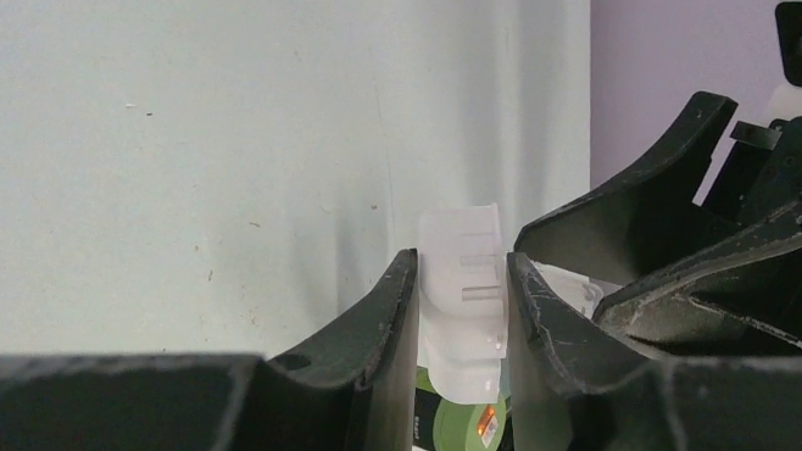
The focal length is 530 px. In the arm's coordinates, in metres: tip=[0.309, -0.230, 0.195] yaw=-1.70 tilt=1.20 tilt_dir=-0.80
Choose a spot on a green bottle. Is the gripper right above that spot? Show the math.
Green bottle: at (457, 429)
Going straight down, the gripper lands at: (140, 230)
Error right in the image: about 0.132 m
Error up in the image: about -0.129 m
Image right, in the arm's axes = (cos(yaw), sin(yaw)) = (cos(-1.70), sin(-1.70)) = (-0.129, -0.992)
Image up, in the arm's axes = (-sin(yaw), cos(yaw)) = (0.992, -0.129)
Move = error right * image right + error up * image up = 0.132 * (-0.129, -0.992) + (-0.129) * (0.992, -0.129) = (-0.145, -0.114) m
Target = tip + move = (0.309, -0.230) + (-0.145, -0.114) = (0.164, -0.344) m
Distance to move = sqrt((-0.145)^2 + (-0.114)^2) = 0.184 m
Lined up (within 0.02 m)? 0.184 >= 0.02, so no
